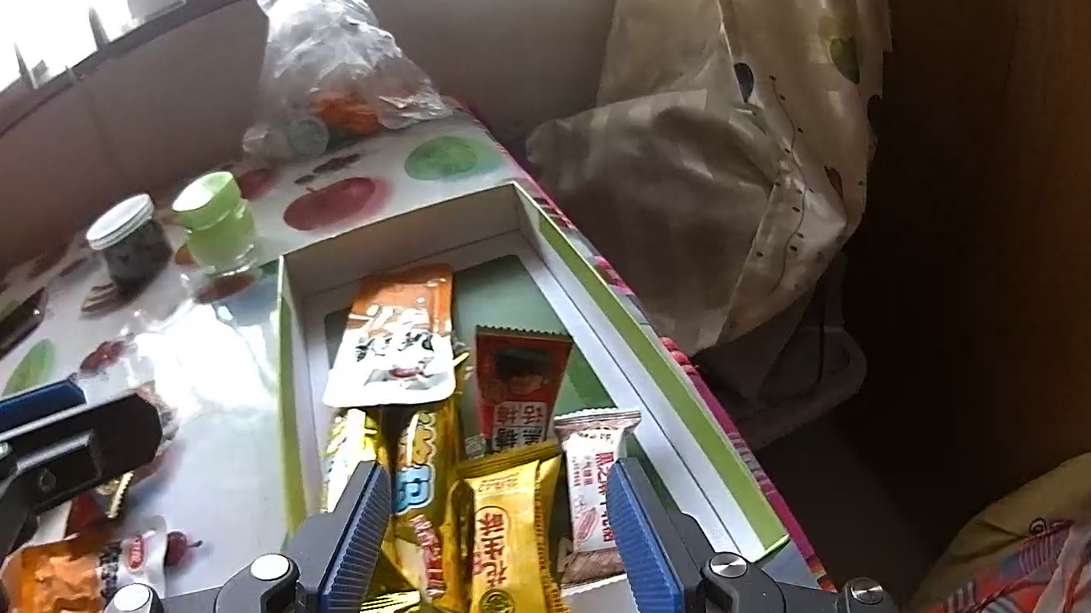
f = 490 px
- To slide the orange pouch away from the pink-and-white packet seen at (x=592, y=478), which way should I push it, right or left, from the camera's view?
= left
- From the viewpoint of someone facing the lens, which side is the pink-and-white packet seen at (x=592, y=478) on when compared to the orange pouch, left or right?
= left
